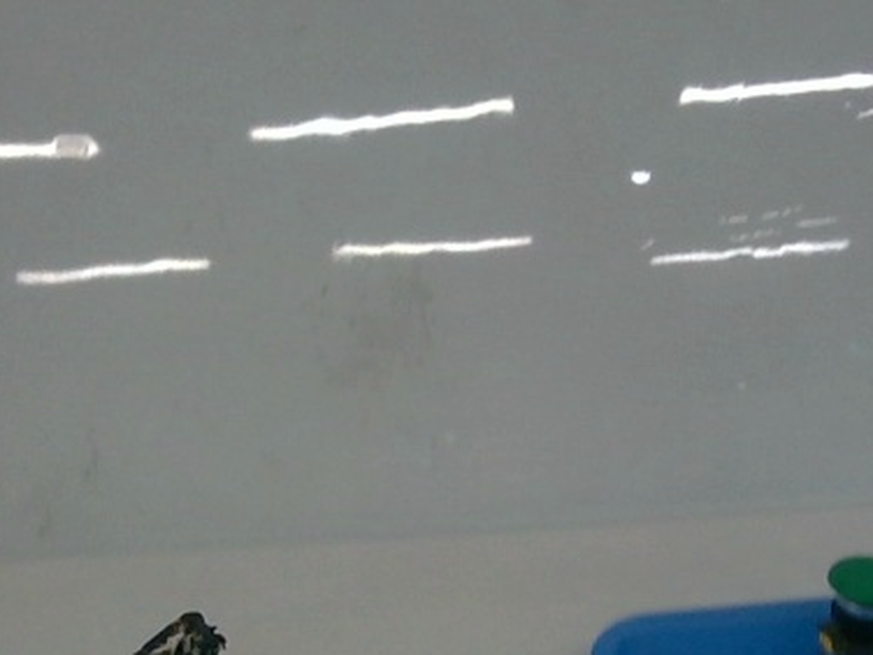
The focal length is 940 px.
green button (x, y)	column 864, row 586
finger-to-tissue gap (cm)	Tissue not found.
